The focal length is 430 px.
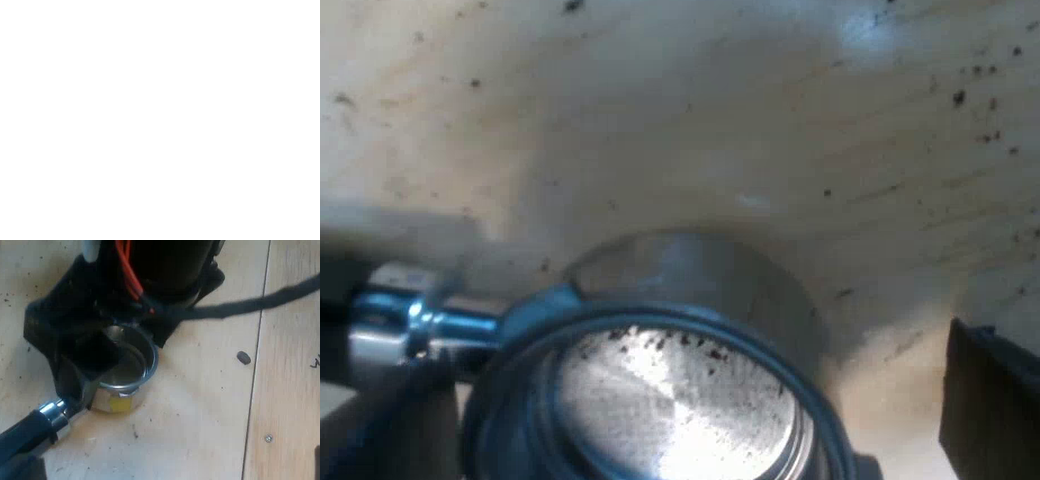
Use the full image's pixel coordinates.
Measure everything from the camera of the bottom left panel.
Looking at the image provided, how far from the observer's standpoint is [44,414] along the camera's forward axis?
11.07 inches

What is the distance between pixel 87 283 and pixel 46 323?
2.9 cm

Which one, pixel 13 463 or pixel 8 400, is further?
pixel 8 400

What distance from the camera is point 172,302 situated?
0.22 meters

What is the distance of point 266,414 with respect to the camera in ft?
1.10

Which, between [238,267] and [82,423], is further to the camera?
[238,267]

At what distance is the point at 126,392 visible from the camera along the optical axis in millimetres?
281

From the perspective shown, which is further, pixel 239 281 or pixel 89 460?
pixel 239 281

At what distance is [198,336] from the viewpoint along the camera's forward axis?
364mm

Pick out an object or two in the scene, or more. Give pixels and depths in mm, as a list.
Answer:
- bench (185,433): 316 mm

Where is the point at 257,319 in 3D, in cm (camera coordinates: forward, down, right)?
(38.4, -3.6, 8.7)

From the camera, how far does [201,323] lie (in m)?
0.37

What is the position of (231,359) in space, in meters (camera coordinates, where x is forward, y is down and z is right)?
(0.357, -0.001, 0.060)

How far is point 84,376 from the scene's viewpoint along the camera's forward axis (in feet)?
0.76

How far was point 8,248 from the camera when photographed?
38.4cm

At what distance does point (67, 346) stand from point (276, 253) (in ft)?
0.92

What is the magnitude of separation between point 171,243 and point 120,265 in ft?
0.09

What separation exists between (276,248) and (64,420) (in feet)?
0.92
